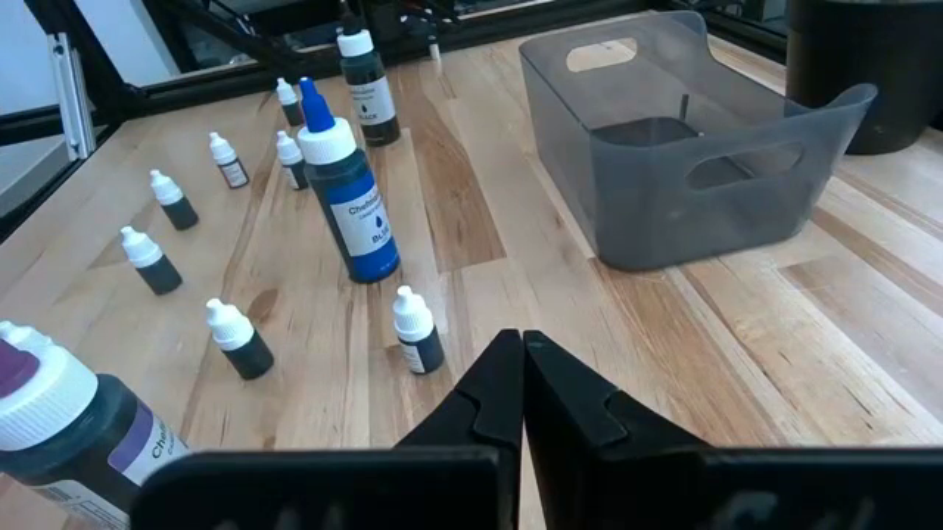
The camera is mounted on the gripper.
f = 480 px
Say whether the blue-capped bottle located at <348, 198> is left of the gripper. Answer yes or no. yes
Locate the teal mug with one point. I can't find the teal mug in this picture.
